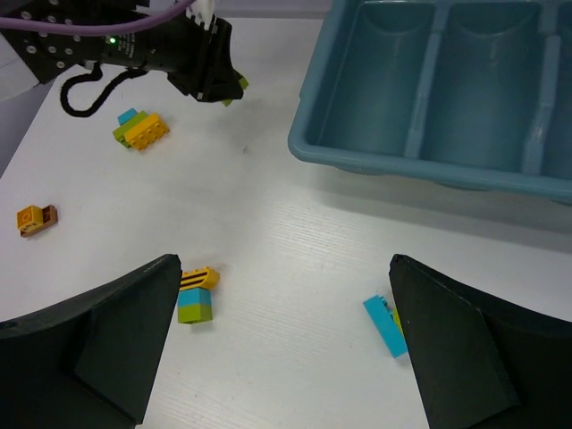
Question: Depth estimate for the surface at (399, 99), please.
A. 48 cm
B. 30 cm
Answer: A

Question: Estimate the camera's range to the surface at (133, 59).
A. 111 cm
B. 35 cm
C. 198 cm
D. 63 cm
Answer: B

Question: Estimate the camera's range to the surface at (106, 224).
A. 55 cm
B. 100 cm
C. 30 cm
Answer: A

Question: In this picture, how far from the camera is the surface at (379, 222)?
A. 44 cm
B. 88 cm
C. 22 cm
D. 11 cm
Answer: A

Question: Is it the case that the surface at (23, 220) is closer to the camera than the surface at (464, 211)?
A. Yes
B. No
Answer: B

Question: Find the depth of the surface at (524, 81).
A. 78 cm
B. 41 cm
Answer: B

